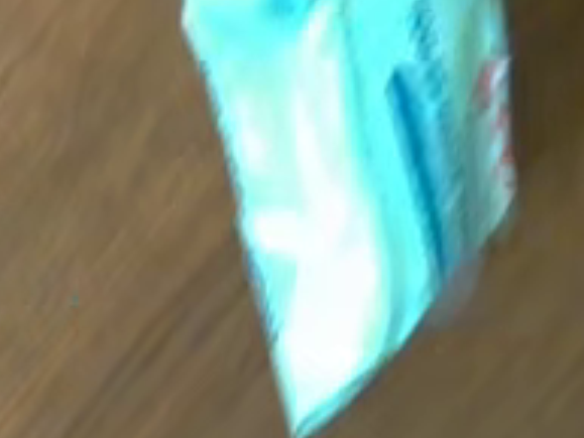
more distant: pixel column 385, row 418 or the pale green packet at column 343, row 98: pixel column 385, row 418
